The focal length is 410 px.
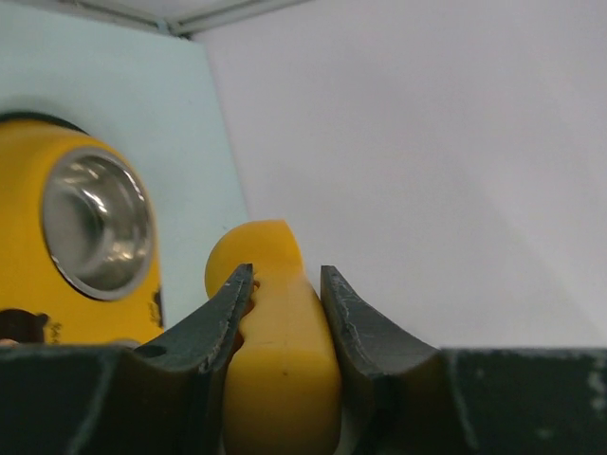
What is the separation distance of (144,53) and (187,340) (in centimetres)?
54.4

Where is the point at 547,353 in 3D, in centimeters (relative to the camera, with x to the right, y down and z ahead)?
(2.1, 1.1, 3.6)

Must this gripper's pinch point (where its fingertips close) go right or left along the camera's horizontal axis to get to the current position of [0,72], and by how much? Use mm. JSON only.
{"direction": "left", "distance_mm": 240}

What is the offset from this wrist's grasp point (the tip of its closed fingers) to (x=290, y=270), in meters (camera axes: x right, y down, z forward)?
(0.000, -0.003, 0.002)

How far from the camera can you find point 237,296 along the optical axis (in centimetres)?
10.9

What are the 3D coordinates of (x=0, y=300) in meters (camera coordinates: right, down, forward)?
(-0.201, 0.049, 0.264)

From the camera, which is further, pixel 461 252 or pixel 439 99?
pixel 461 252

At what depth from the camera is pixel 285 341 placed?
0.082 meters

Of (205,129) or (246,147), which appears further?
(246,147)

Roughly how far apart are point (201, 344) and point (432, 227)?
2.368ft

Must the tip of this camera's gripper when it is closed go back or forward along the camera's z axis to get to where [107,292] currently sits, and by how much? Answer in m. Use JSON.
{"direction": "forward", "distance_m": 0.192}

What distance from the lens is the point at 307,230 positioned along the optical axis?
0.796 m

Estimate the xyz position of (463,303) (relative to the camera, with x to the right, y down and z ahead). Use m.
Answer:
(0.307, 0.147, 0.790)

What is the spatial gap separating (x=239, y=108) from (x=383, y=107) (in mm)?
257

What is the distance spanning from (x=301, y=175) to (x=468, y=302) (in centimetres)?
40.2

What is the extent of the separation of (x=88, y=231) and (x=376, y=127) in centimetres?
50.0

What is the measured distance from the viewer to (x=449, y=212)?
73.9 cm

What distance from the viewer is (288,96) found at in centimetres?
72.1

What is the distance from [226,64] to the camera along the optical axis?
72.1cm

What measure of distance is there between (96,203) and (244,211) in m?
0.402

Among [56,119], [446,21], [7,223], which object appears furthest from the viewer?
[446,21]

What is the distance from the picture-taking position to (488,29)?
637 mm

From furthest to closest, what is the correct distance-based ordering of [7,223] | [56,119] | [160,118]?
[160,118]
[56,119]
[7,223]

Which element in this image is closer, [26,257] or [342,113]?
[26,257]

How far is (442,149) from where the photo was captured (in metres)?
0.706

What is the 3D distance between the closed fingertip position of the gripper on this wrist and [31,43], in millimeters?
363

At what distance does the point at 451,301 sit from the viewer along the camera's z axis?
792 mm
